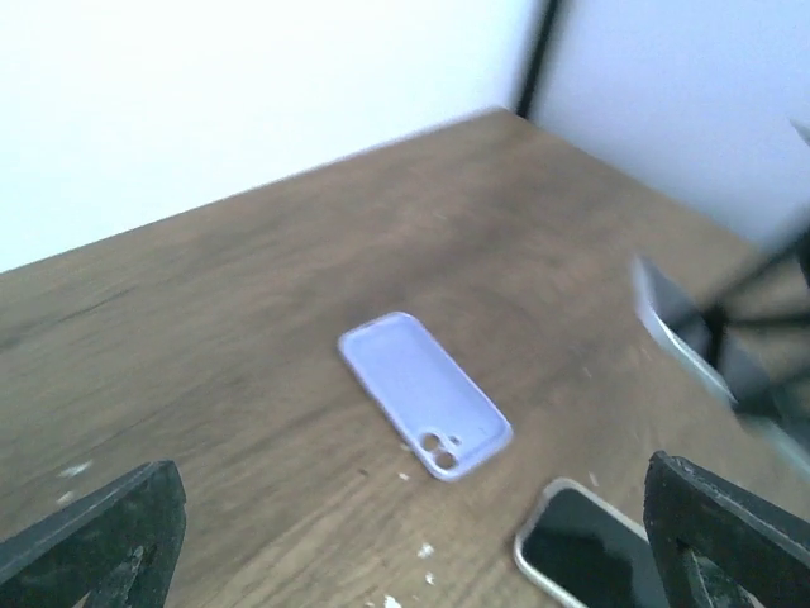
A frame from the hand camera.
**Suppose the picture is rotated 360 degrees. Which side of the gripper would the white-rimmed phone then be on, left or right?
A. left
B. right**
B

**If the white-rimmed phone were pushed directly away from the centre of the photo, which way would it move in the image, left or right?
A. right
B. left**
A

